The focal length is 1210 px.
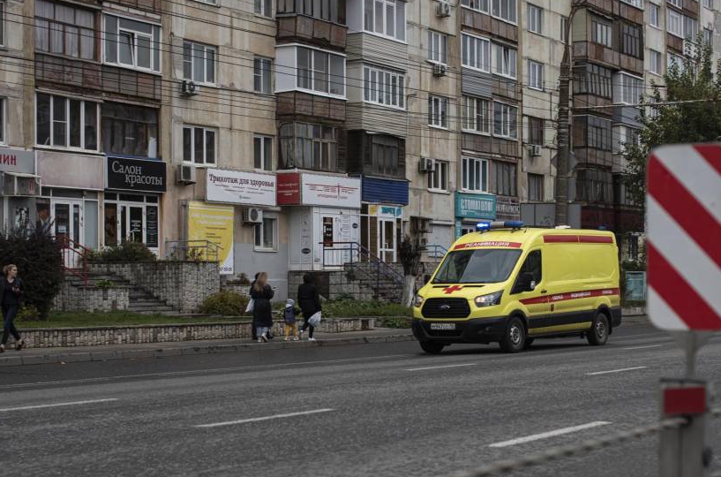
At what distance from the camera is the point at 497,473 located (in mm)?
3684

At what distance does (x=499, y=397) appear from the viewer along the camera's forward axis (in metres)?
13.4

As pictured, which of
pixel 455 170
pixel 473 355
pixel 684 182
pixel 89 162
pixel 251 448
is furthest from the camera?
pixel 455 170

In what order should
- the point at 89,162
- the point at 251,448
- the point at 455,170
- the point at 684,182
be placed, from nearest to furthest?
the point at 684,182 < the point at 251,448 < the point at 89,162 < the point at 455,170

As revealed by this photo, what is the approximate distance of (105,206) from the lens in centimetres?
3825

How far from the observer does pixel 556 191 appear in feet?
105

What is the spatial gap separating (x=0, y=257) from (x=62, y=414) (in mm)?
16664

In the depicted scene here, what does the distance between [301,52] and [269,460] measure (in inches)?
1431

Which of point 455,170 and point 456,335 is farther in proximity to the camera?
point 455,170

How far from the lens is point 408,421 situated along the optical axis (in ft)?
36.8

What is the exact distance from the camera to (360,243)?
47.8 metres

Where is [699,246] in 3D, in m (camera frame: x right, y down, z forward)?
(1.19, 0.03, 4.25)

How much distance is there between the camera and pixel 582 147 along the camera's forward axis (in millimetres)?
63259

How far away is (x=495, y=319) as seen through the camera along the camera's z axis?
22.6m

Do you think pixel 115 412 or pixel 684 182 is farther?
pixel 115 412

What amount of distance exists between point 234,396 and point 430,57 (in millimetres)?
40351

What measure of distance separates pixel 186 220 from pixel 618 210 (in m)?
32.8

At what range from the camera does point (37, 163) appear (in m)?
35.8

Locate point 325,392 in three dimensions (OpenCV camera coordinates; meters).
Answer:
(-0.42, 1.81, 14.25)

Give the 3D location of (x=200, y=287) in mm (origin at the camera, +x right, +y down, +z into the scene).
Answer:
(-4747, 1456, 36006)

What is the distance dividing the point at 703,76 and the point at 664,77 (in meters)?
1.94

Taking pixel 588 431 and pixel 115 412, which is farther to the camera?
pixel 115 412

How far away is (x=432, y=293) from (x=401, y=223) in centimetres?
2727
